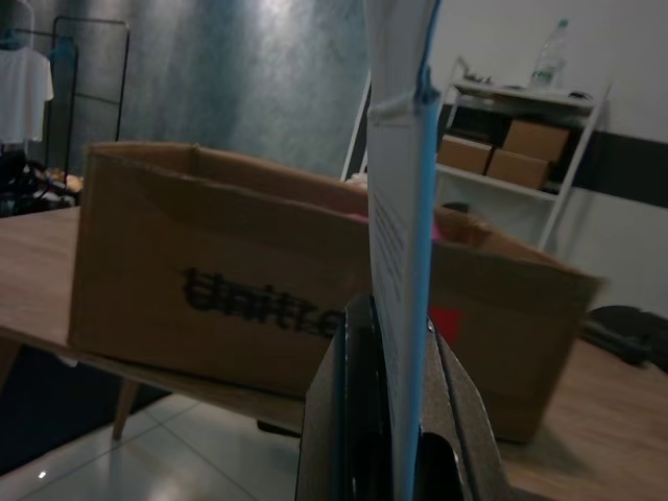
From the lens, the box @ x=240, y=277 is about 39.4 centimetres away.
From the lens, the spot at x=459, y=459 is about 6.4 centimetres away.
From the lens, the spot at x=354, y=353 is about 7.7 centimetres away.
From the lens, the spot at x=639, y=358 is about 84.0 centimetres away.
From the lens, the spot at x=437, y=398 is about 7.2 centimetres away.
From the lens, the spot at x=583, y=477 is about 40.3 centimetres away.
